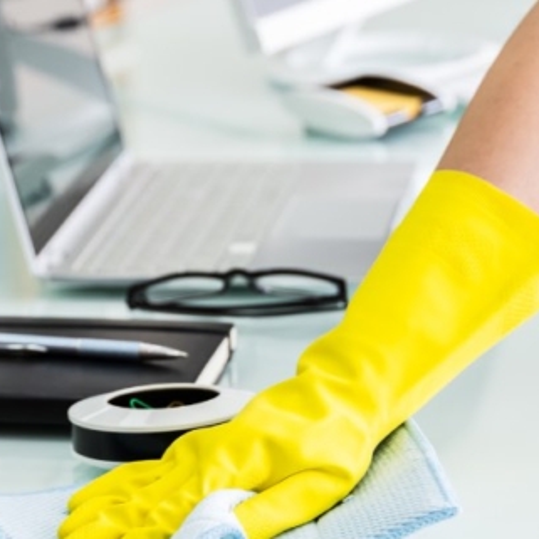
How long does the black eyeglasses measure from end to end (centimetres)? 14 centimeters
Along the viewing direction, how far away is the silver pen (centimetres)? 150 centimeters
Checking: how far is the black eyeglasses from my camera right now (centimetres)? 170 centimeters
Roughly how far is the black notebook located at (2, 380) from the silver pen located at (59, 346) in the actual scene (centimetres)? 5 centimeters
